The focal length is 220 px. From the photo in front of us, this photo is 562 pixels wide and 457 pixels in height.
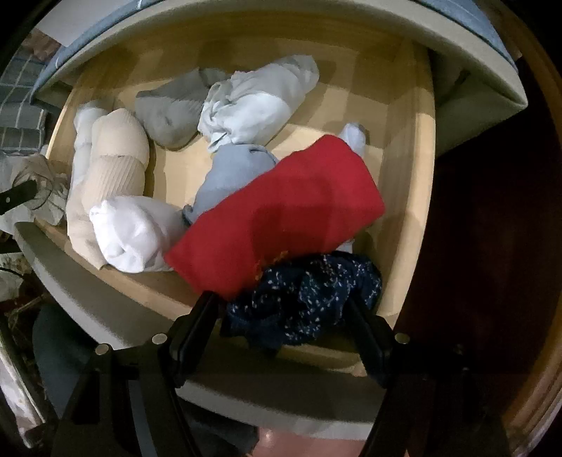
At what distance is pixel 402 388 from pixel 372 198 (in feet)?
0.313

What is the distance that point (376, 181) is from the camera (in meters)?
0.173

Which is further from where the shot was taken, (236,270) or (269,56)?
(269,56)

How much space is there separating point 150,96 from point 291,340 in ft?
0.831

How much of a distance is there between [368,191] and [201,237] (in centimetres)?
9.4

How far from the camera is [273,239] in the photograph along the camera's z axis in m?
0.112

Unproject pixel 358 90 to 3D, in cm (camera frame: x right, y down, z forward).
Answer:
(7.9, -14.9, 17.1)

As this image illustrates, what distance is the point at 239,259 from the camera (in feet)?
0.357

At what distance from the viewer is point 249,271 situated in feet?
0.362

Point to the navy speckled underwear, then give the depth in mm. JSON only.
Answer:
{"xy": [308, 295], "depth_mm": 99}

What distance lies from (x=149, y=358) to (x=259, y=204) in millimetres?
87

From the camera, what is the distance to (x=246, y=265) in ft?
0.360

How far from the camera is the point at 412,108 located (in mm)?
117

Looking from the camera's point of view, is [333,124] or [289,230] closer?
[289,230]

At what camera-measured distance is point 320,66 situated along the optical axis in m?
0.161

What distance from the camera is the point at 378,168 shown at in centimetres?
17.3

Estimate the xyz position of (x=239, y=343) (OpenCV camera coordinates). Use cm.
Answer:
(-2.6, 6.6, 12.5)

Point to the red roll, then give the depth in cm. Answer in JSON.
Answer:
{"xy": [281, 214], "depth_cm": 11.1}

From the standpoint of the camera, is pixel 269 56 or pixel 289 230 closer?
pixel 289 230
